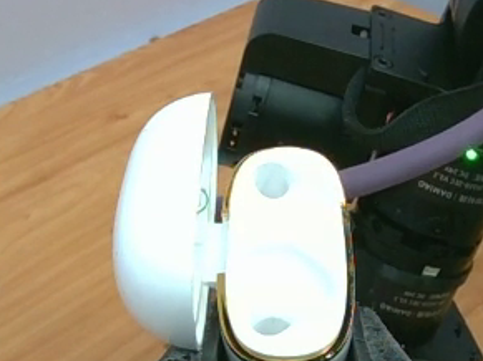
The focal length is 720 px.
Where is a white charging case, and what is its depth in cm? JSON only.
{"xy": [271, 255], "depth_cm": 12.5}
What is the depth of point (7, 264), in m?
0.517
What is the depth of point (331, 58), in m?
0.255
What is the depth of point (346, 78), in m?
0.259
